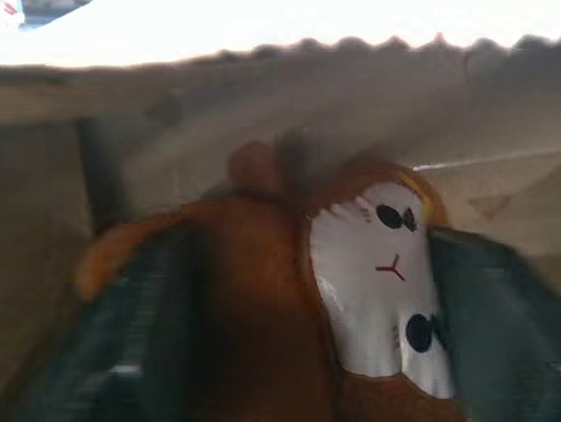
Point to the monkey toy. [313, 296]
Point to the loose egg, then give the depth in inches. can't see any loose egg
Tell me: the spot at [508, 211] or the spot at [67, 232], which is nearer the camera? spot at [67, 232]
